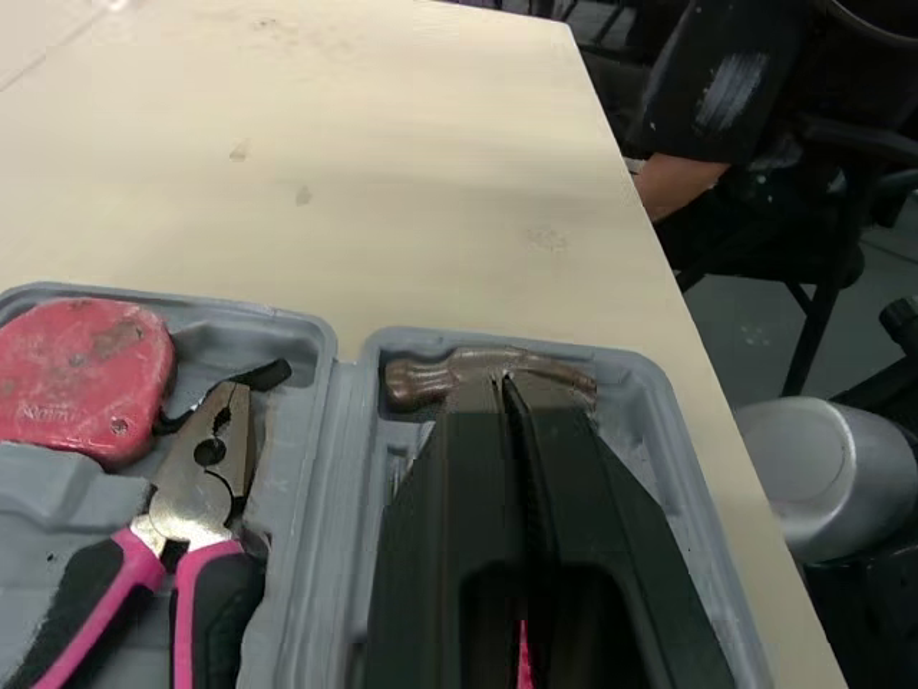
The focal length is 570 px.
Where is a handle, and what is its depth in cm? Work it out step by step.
Position in the image: (112, 577)
Edges: (53, 597), (108, 643)
Span in pixels = sqrt((108 - 53)**2 + (643 - 597)**2) = 72 px
True span ~ 1.7 cm
Depth = focal length * true span / span in pixels = 570 * 1.7 / 72 = 13.5 cm
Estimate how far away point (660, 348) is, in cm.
24.0
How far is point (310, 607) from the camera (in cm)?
14.1
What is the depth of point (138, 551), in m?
0.145
